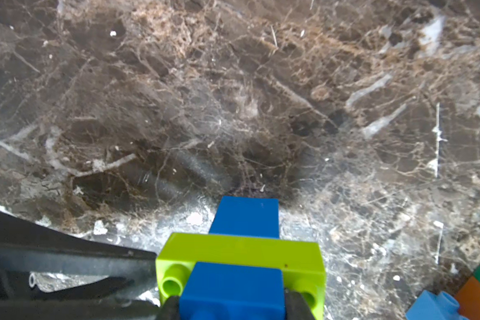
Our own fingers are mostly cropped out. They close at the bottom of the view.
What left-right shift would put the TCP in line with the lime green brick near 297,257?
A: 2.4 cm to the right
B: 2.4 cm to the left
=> A
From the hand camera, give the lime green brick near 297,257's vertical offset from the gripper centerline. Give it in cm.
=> 0.6 cm up
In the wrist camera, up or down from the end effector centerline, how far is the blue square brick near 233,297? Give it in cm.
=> 1.2 cm up
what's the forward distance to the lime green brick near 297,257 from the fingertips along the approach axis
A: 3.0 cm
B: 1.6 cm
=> B
